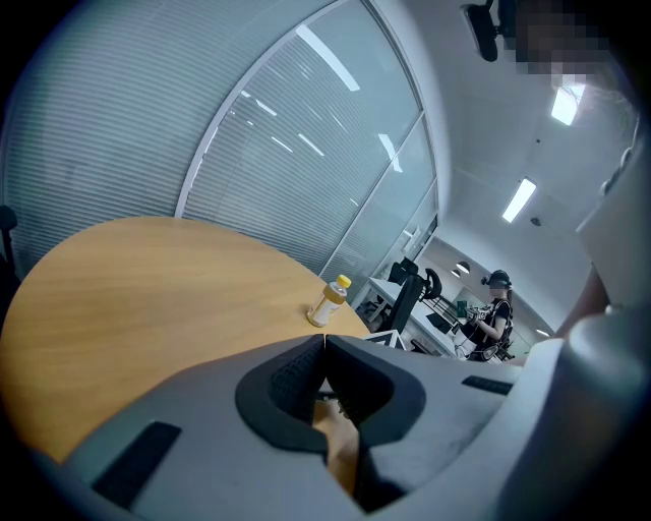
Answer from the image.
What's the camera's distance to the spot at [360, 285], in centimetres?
216.8 cm
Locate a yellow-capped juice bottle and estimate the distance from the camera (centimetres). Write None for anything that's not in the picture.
[330, 301], 41.5 cm
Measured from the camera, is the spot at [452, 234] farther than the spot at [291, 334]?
yep
